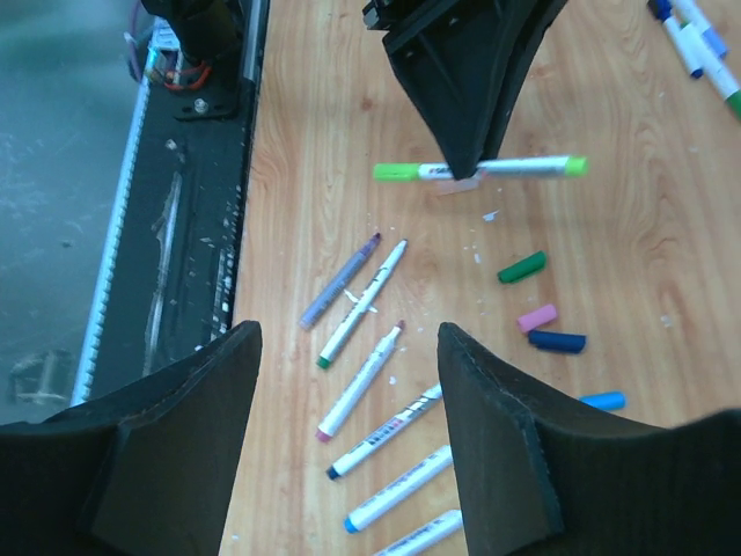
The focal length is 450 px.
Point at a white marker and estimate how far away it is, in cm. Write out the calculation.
Position in the image: (376, 359)
Edges: (319, 439), (403, 323)
Apparent size = √((403 - 319)² + (439 - 323)²) = 143 px
True size ≈ 11.2 cm
Distance = focal length · true size / apparent size = 450 · 11.2 / 143 = 35.2 cm
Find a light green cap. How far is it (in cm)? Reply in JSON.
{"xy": [384, 173], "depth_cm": 29.5}
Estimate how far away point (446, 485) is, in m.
0.33
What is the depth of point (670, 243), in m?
0.37
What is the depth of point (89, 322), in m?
0.40
